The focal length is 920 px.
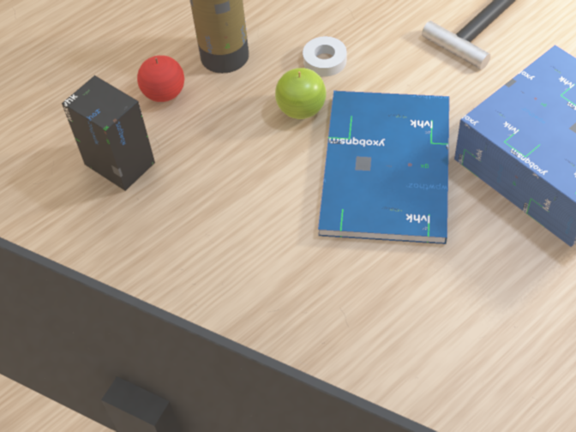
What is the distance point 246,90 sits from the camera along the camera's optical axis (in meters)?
1.389

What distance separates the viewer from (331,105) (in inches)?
53.67

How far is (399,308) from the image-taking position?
116.3cm

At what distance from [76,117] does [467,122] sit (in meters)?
0.514

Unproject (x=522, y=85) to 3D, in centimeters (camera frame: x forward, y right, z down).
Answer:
(125.0, 31.8, -17.7)

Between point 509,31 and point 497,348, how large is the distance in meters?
0.551

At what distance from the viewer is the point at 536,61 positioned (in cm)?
127.4

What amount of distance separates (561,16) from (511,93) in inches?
11.04

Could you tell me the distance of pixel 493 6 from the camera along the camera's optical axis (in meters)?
1.429

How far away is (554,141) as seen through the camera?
1.192 metres

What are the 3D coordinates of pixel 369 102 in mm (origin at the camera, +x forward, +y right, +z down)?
(1341, 118, -165)

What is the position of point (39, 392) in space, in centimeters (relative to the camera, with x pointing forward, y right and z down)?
(100.9, -27.0, 19.2)

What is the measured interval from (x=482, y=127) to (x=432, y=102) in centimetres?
14.0

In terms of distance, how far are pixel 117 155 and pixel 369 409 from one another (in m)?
0.708

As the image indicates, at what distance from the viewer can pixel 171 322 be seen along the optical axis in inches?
26.09

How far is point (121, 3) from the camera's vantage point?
59.58 inches

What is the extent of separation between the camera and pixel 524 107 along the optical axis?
122.8 cm
